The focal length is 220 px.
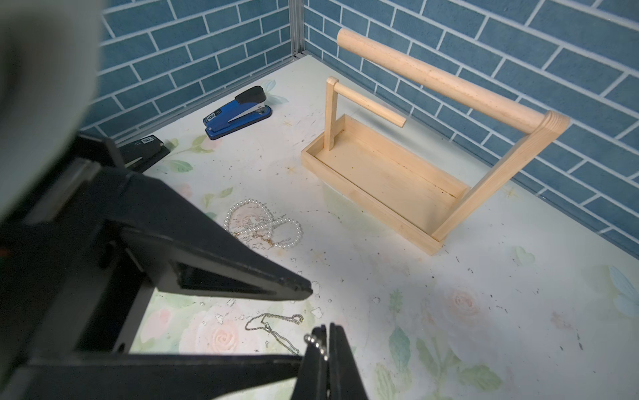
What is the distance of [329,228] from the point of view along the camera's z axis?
41.6cm

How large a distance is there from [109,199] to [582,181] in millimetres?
693

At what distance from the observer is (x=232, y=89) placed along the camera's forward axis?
0.615 meters

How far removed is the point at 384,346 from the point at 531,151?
28.5 cm

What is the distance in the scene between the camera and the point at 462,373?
0.316 meters

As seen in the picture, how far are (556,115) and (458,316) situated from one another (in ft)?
0.929

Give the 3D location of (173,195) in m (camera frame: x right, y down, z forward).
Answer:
(-0.054, -0.004, 0.082)

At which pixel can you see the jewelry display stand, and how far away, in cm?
(380, 173), 48.6 cm

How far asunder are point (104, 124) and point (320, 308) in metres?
0.604

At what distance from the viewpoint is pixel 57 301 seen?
0.056m

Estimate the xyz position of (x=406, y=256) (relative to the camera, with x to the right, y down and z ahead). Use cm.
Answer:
(14.8, 8.1, 39.7)

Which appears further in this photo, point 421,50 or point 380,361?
point 421,50

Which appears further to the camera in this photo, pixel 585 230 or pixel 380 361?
pixel 585 230

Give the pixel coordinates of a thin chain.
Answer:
(268,326)

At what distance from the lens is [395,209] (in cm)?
44.2

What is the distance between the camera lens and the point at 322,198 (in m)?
0.448

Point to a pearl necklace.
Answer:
[263, 222]

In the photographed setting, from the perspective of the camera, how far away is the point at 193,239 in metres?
0.077

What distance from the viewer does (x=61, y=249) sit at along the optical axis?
6.0 centimetres

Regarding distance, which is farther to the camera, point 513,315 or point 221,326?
point 513,315
